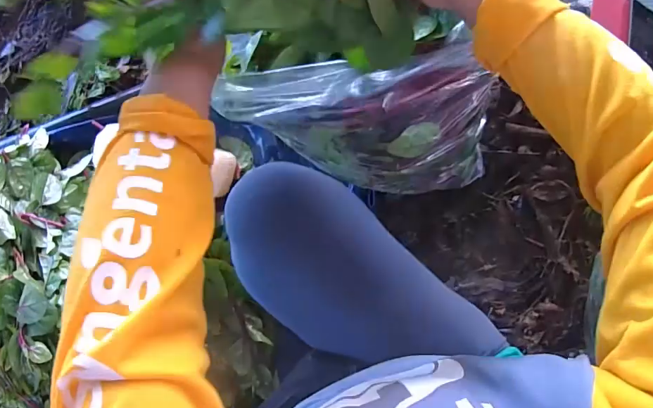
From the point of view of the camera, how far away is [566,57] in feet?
0.873

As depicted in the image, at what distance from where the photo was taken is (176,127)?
11.73 inches

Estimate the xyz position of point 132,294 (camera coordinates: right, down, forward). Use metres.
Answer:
(-0.113, 0.055, 0.232)

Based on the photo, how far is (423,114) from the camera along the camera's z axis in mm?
508

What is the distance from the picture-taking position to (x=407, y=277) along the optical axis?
461mm

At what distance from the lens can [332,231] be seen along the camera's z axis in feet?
1.455

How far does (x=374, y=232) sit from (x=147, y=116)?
259 millimetres

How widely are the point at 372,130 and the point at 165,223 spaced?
32.5cm

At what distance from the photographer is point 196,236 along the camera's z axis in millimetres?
282

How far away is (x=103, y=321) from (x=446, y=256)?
0.715 metres

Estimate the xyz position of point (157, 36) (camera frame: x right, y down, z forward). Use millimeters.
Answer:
(-142, -142, 327)

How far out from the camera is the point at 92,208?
0.838 feet

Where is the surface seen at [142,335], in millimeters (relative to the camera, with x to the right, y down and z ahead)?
(-102, 75, 220)

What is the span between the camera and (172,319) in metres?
0.250

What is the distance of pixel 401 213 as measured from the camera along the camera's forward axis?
872 mm
